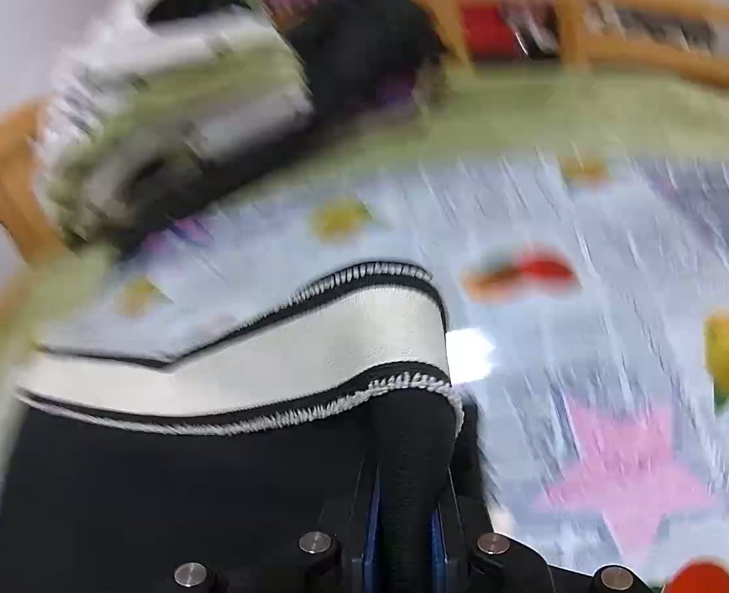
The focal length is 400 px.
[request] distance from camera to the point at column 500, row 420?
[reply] 20.3 cm
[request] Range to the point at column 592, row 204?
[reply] 32.0 cm
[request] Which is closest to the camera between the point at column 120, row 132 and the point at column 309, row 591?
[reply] the point at column 309, row 591
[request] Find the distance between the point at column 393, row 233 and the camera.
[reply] 35.7 cm
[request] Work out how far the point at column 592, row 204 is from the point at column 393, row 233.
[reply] 18.4 cm
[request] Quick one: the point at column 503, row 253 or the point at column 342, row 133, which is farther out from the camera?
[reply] the point at column 342, row 133
